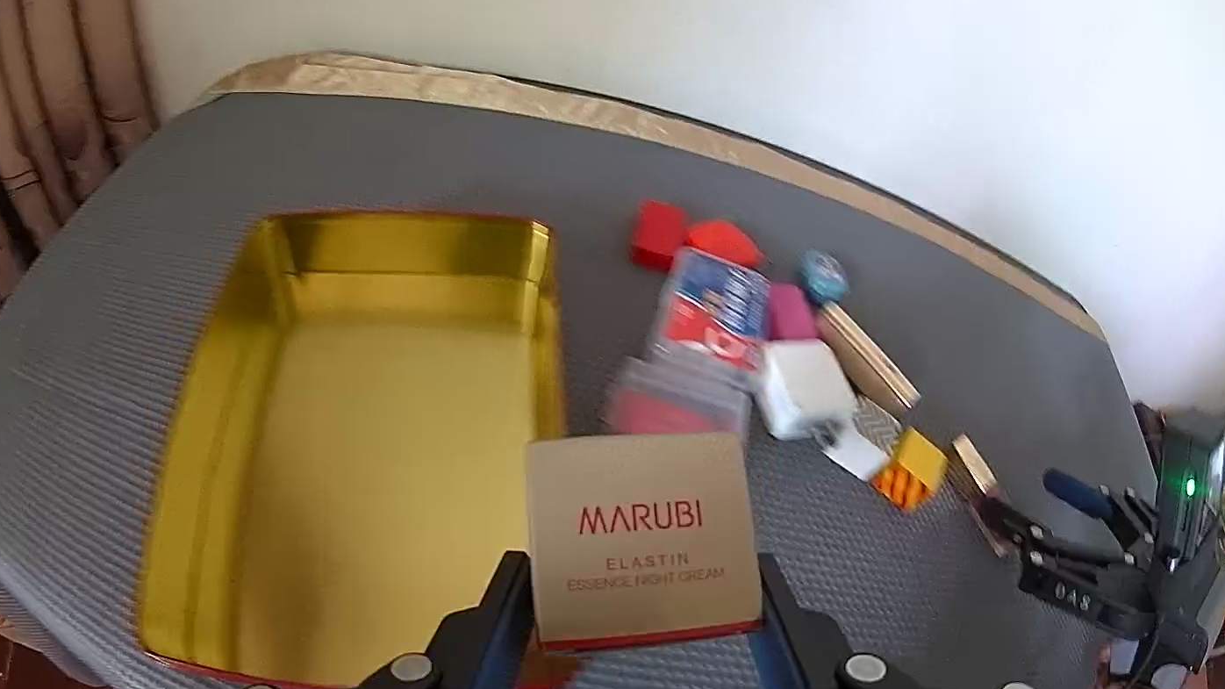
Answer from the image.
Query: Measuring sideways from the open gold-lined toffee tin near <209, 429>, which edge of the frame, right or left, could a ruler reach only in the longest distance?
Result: Right.
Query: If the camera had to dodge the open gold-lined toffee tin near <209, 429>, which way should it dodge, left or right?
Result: Right.
